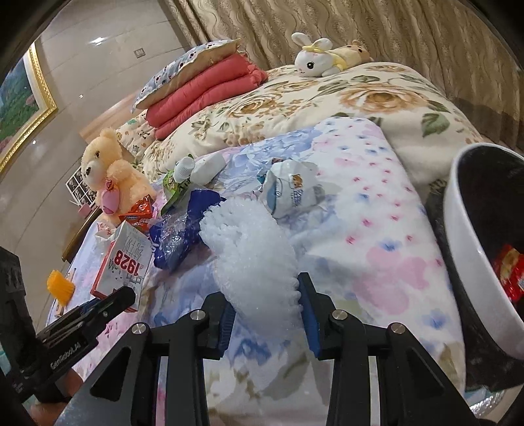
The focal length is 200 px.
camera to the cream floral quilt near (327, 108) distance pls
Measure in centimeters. 34.1
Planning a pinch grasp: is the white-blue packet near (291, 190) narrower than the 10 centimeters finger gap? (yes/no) yes
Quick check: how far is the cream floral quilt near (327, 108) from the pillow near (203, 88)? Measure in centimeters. 62.9
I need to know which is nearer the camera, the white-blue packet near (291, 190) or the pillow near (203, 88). white-blue packet
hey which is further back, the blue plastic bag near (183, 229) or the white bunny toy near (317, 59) white bunny toy
